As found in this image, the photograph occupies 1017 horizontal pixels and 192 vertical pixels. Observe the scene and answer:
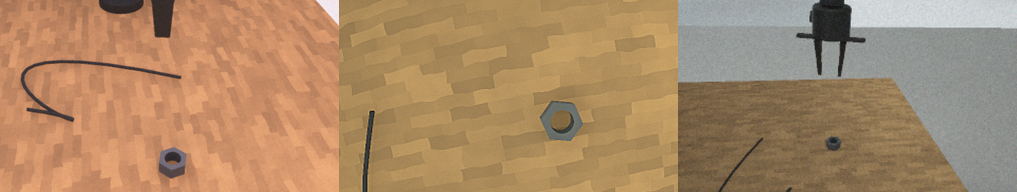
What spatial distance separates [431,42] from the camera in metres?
0.282

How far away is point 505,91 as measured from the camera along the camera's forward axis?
0.284m

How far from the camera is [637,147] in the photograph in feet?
0.931

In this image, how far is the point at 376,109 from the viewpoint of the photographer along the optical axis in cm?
29.0
